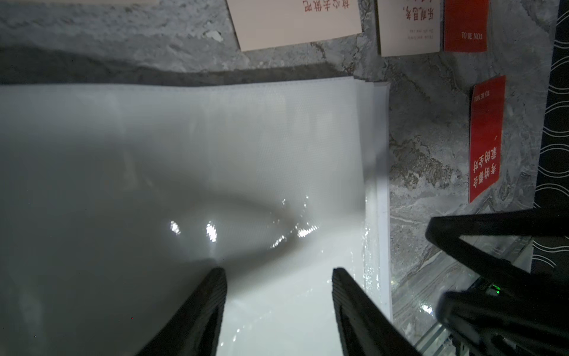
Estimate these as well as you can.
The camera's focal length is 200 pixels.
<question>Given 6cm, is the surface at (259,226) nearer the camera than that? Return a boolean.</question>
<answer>False</answer>
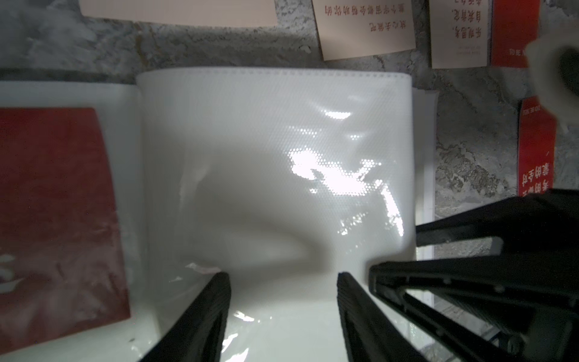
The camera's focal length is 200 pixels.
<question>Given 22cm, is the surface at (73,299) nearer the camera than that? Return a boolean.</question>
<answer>True</answer>
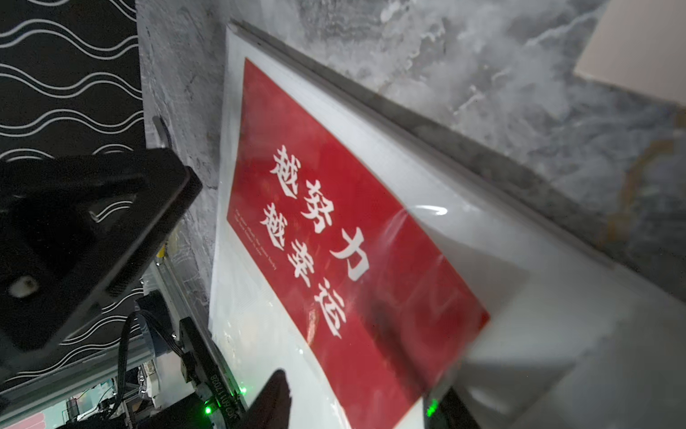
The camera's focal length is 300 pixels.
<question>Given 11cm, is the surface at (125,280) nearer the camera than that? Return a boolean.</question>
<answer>False</answer>
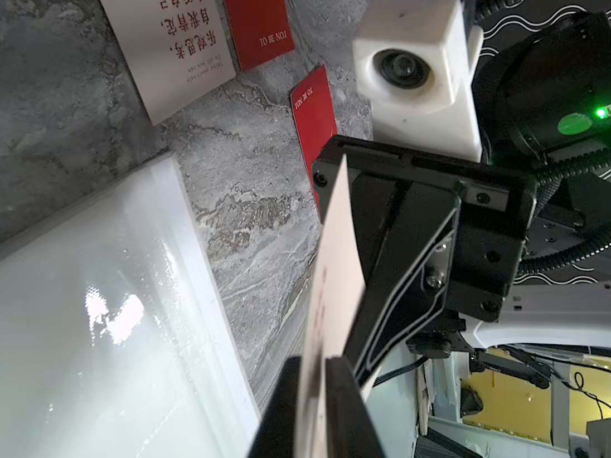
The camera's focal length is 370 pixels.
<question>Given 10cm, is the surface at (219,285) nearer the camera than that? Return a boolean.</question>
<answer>False</answer>
